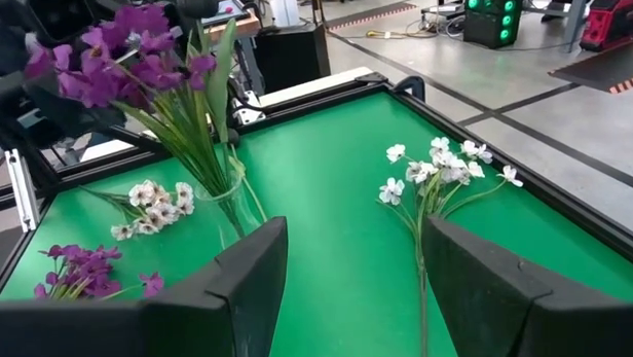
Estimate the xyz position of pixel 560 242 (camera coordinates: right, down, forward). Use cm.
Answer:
(27.8, 7.3, 37.3)

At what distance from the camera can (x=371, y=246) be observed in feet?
1.367

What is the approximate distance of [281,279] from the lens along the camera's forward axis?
9.3 centimetres

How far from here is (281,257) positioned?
0.091 meters

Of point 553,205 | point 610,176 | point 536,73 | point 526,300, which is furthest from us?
point 536,73

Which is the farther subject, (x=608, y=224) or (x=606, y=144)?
(x=606, y=144)

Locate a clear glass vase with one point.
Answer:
(233,208)

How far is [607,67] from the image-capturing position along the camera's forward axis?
7.964 feet

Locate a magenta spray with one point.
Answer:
[126,55]

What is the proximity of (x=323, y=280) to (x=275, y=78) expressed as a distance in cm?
264.6

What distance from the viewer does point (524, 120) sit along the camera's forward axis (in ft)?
6.800

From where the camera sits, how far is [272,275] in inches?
3.31

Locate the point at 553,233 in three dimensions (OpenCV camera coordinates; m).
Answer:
(0.278, 0.064, 0.384)

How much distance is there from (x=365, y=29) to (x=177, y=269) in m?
4.450

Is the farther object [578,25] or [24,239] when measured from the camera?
[578,25]

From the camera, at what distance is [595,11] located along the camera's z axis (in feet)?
8.486

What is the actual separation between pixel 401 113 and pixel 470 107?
1.941 meters

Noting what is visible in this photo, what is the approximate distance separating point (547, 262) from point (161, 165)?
2.211 feet

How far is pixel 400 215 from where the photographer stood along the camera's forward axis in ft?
1.474
